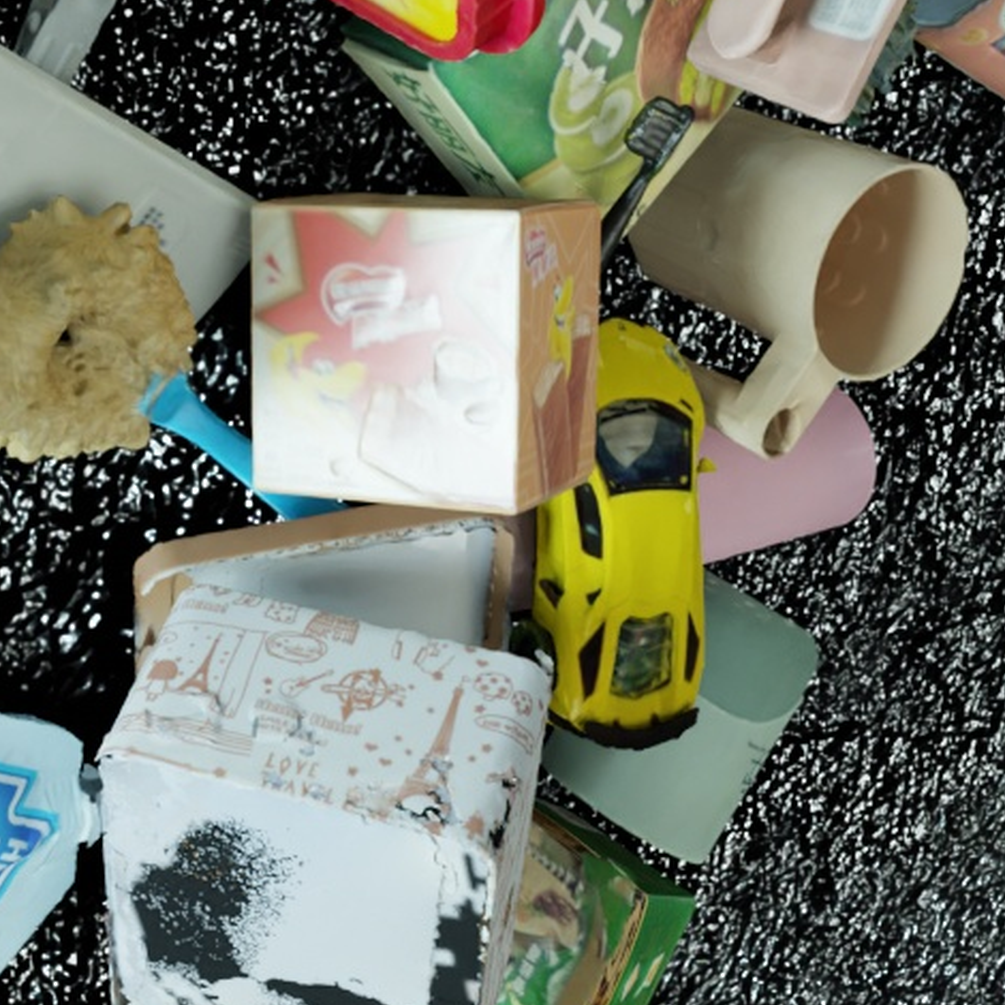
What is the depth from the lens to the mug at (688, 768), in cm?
84.3
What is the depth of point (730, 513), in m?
0.75
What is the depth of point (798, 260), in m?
0.71
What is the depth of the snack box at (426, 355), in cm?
63.8
